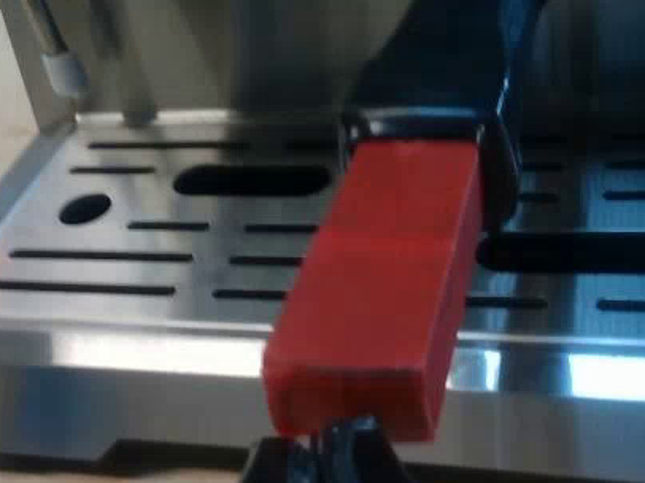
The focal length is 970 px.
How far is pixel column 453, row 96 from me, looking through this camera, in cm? 14.8 cm.
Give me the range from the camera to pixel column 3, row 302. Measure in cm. 30.4 cm.
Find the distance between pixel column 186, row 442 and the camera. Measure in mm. 284 mm.
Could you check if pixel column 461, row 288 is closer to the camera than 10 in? Yes.
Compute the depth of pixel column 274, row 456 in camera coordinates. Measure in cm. 10.3 cm.
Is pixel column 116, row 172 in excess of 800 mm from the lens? No.
